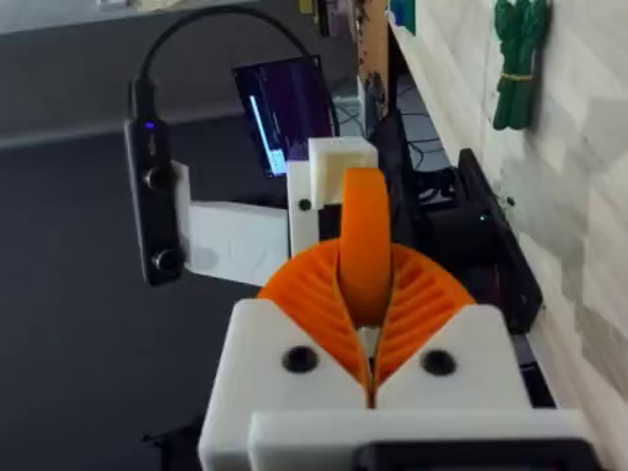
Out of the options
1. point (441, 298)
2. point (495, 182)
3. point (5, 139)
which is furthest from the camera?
point (5, 139)

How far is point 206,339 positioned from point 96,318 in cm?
68.8

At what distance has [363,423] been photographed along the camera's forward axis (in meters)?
0.11

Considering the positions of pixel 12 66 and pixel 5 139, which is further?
pixel 5 139

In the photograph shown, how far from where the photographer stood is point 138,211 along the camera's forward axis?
0.35 metres

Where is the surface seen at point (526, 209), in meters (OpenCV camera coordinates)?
(0.182, -0.022, 0.395)

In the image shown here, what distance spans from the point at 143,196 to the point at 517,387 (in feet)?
0.97

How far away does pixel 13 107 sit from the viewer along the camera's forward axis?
4.11 meters

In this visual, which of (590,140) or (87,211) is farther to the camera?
(87,211)

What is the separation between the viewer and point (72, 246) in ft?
10.92

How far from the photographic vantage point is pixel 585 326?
32.6 centimetres

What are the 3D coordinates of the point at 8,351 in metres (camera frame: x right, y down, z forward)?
(-1.671, 0.637, 2.803)

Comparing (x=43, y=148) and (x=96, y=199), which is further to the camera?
(x=43, y=148)

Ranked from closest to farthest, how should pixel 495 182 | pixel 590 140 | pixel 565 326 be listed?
pixel 590 140, pixel 565 326, pixel 495 182

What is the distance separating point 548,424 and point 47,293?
3400 mm

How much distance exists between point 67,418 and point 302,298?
2.77 metres

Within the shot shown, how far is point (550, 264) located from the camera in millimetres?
365

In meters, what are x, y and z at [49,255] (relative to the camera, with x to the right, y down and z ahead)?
(-1.715, 0.131, 3.287)

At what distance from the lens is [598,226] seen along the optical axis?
0.948ft

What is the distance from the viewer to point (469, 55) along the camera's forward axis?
47.5 centimetres

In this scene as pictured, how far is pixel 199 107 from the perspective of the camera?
400.9 cm

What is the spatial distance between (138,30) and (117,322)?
7.338 ft

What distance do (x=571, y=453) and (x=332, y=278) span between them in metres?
0.09
